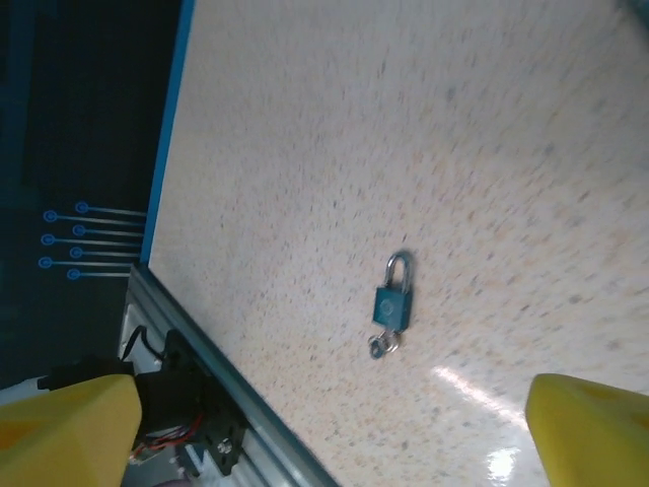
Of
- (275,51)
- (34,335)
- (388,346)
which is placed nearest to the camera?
(388,346)

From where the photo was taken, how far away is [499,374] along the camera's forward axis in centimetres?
20.8

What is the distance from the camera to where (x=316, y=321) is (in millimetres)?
318

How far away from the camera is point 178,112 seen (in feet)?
1.855

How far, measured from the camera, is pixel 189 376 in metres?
0.435

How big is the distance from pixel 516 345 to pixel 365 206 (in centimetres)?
13.6

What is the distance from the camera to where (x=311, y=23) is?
349 mm

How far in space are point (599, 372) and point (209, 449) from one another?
381 millimetres

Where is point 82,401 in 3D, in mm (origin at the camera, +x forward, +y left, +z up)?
(77, 47, -30)

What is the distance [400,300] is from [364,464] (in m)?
0.119

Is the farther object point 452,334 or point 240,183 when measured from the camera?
point 240,183

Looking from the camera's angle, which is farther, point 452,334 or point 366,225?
point 366,225

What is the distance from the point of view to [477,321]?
0.220 meters

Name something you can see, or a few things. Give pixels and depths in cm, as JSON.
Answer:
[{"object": "key", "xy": [381, 344], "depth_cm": 26.4}]

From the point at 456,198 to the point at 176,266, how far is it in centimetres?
41.6

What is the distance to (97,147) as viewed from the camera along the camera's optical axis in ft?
1.954

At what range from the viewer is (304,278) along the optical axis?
1.094 feet

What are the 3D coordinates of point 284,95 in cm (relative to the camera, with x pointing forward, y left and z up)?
(37.3, 3.9, 14.3)
